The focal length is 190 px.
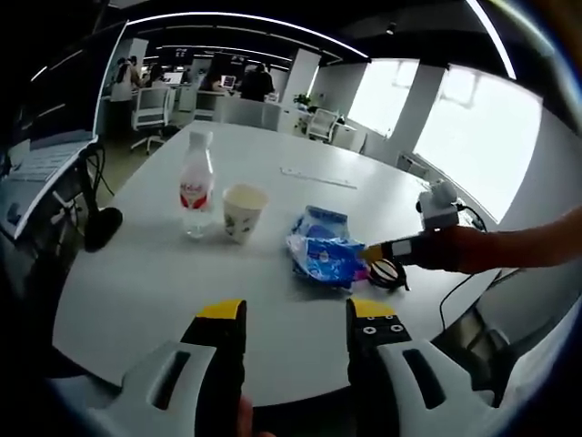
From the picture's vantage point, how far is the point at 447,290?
1.201ft

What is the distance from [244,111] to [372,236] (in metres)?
1.02

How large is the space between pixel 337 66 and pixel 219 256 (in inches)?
245.31

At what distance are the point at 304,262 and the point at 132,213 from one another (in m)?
0.34

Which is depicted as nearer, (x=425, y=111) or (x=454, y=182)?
(x=454, y=182)

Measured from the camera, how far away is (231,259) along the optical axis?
286 mm

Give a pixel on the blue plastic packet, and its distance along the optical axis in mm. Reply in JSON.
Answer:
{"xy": [321, 249], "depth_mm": 325}

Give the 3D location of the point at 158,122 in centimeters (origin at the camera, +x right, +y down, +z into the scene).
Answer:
(-176.7, -121.0, 176.5)

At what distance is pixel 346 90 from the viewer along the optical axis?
159.17 inches

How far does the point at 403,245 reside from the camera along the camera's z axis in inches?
10.33

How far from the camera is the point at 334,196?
578 millimetres

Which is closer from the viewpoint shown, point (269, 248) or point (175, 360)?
point (175, 360)

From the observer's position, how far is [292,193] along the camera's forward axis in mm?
511

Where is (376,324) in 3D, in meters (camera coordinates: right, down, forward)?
(0.041, 0.055, 0.081)

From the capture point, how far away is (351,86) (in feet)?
12.71

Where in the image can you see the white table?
(136, 282)

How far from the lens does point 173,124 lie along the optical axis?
9.270ft

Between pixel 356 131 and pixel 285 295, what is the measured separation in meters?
3.74

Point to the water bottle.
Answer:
(196, 185)

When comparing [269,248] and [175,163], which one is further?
[175,163]
